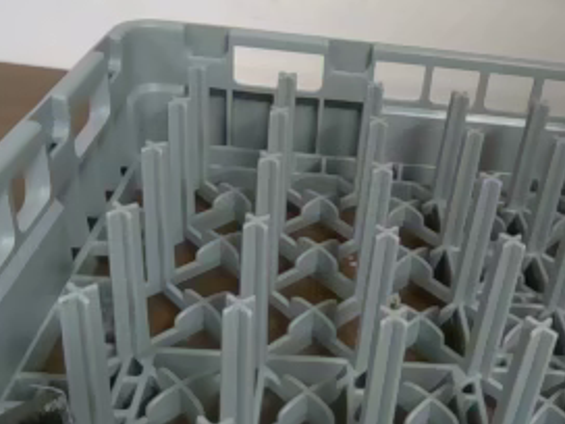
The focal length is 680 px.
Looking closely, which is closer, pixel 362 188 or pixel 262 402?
pixel 262 402

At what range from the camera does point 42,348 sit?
32.2 centimetres

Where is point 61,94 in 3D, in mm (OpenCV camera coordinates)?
(-107, -58, 353)

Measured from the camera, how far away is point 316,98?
481 mm

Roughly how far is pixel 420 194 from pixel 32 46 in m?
0.386

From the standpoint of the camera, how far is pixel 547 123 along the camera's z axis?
461 mm

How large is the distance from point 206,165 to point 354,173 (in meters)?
0.101

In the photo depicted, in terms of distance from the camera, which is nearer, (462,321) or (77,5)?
(462,321)

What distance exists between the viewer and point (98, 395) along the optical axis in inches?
10.47

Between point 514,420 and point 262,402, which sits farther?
point 262,402

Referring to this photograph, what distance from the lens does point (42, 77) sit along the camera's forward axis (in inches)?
24.46

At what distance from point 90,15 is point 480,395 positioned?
0.478m

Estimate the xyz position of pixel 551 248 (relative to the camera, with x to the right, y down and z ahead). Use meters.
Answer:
(0.176, 0.024, 0.421)

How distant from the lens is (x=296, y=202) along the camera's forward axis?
1.443 ft

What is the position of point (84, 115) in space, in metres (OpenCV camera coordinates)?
(-0.115, -0.058, 0.422)

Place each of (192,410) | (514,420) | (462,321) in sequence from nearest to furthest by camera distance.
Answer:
(514,420) → (192,410) → (462,321)

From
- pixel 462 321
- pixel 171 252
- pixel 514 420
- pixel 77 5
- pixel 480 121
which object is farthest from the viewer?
pixel 77 5

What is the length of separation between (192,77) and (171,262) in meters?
0.148

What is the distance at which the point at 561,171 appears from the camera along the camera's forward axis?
0.408m

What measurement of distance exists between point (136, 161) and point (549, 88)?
0.305 m

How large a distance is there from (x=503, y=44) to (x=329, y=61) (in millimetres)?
203

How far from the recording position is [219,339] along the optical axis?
33.7cm

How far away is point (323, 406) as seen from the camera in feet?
0.969
